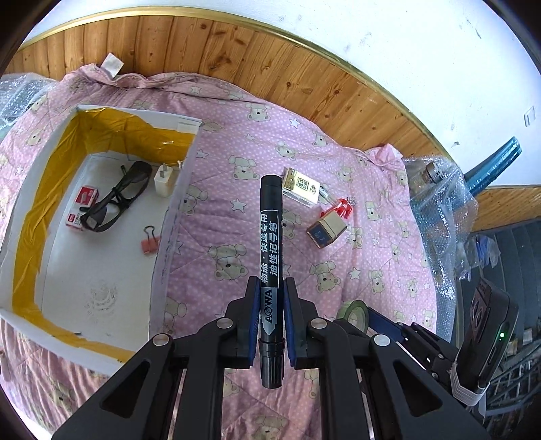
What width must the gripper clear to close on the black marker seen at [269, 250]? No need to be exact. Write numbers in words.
Thirteen millimetres

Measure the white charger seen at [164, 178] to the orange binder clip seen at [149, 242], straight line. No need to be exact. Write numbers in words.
Ninety-seven millimetres

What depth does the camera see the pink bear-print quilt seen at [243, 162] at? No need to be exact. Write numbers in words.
Three hundred ninety-five millimetres

